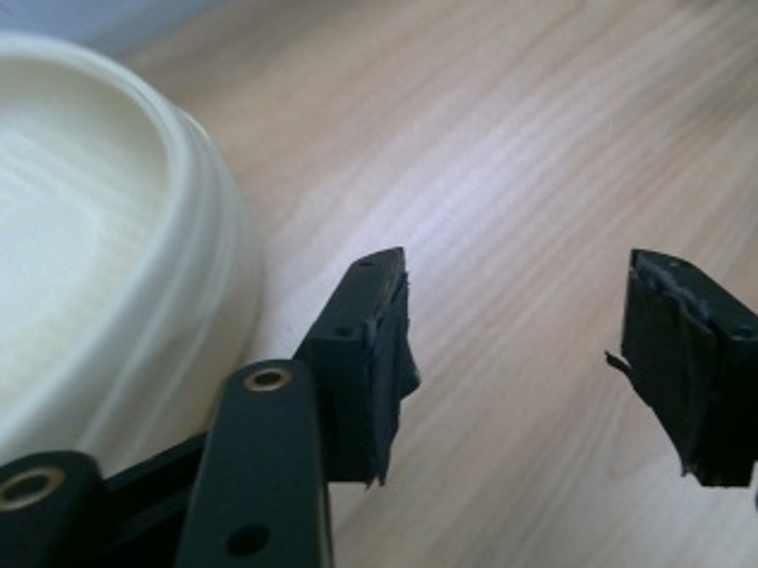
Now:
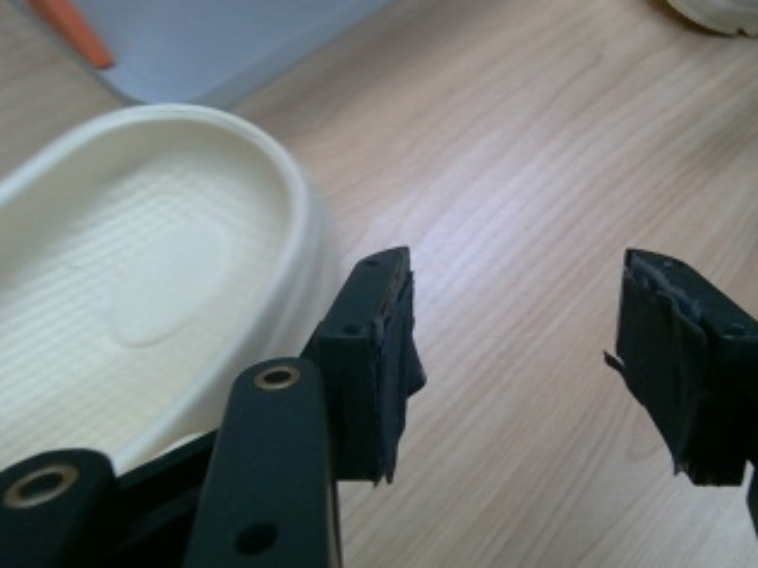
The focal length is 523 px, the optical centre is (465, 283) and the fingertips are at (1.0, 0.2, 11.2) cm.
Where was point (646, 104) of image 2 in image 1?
[637, 57]
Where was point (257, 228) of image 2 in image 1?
[135, 201]
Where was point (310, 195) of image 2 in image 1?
[191, 159]
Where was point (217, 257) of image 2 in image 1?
[87, 240]
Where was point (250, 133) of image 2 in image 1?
[120, 78]
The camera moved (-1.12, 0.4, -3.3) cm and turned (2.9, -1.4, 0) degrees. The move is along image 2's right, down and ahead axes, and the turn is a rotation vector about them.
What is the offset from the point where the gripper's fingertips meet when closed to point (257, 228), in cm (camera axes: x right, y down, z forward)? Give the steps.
Same point in image 1: (135, 201)
Lens distortion: small
Without the rotation = (135, 201) rotated by (-2.9, 1.4, 0) degrees = (155, 229)
Parallax in x = 155 − 257 = -102 px
Pixels from centre = 155 − 465 = -310 px
Depth = (focal length × move right − pixels from centre × move ahead) ÷ parallax = (523 × (-1.12) − (-310) × (-3.3)) ÷ (-102) = (-585.76 − 1023) ÷ (-102) = -1608.76 ÷ (-102) = 15.8 cm
Right of the camera = (x − centre x) × depth ÷ focal length = (257 − 465) × 15.8 ÷ 523 = -6.3 cm
Down from the camera = (y − centre y) × depth ÷ focal length = (228 − 283) × 15.8 ÷ 523 = -1.7 cm
Offset = (right, down, depth) − fingertips = (-6.3, -1.7, 15.8) − (1.0, 0.2, 11.2) = (-7.3, -1.9, 4.6) cm
Between the fingers? no
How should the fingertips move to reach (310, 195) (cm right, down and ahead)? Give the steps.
Same point in image 1: (191, 159)
Lens distortion: small
Without the rotation = (191, 159) rotated by (-2.9, 1.4, 0) degrees = (210, 188)
Parallax in x = 210 − 310 = -100 px
Pixels from centre = 210 − 465 = -255 px
Depth = (focal length × move right − pixels from centre × move ahead) ÷ parallax = (523 × (-1.12) − (-255) × (-3.3)) ÷ (-100) = (-585.76 − 841.5) ÷ (-100) = -1427.26 ÷ (-100) = 14.3 cm
Right of the camera = (x − centre x) × depth ÷ focal length = (310 − 465) × 14.3 ÷ 523 = -4.2 cm
Down from the camera = (y − centre y) × depth ÷ focal length = (195 − 283) × 14.3 ÷ 523 = -2.4 cm
Offset = (right, down, depth) − fingertips = (-4.2, -2.4, 14.3) − (1.0, 0.2, 11.2) = (-5.2, -2.6, 3.1) cm
Between the fingers? no
